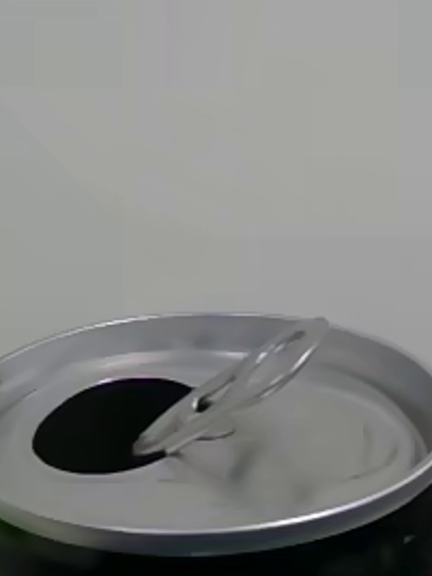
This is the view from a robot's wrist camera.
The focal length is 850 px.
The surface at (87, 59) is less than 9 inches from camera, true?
No.
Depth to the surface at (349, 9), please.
14 inches.
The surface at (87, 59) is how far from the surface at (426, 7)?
6 inches.
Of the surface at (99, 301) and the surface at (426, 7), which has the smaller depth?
The surface at (99, 301).
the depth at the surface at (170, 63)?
13 inches.
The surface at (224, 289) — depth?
13 inches.
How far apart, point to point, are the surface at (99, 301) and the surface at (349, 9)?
6 inches.
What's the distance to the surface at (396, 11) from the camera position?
14 inches.
